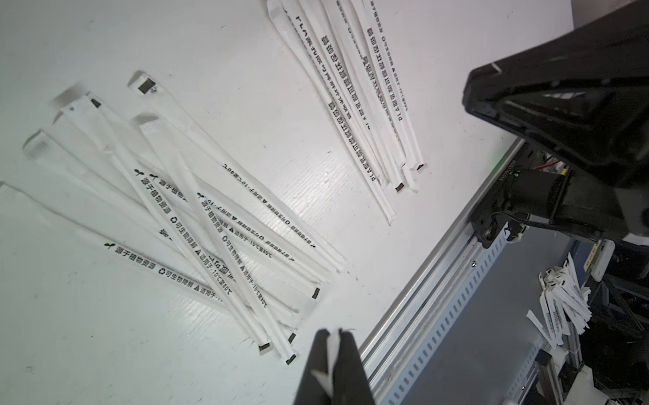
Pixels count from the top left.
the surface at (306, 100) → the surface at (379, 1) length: 11.5 cm.
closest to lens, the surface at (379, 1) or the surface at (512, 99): The surface at (512, 99).
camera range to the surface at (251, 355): 28.1 cm.
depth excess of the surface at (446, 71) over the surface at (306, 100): 7.5 cm.
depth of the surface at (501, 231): 46.7 cm.
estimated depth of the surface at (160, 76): 19.4 cm.
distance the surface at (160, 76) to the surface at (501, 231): 50.1 cm.
